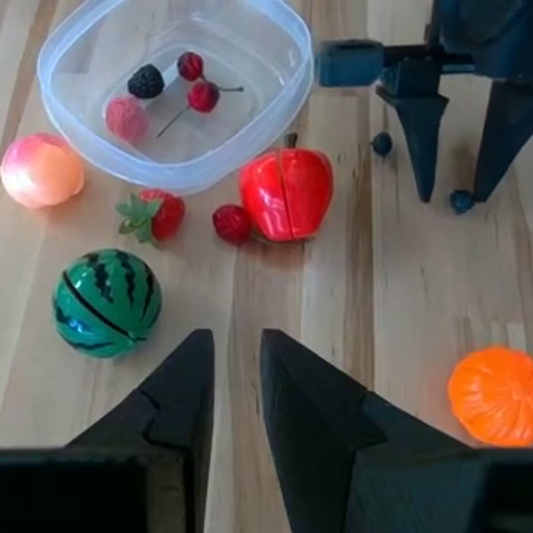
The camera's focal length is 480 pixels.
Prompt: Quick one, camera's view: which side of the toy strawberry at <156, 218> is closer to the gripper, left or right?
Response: right

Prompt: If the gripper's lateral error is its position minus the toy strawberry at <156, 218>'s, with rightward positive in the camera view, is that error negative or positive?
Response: positive

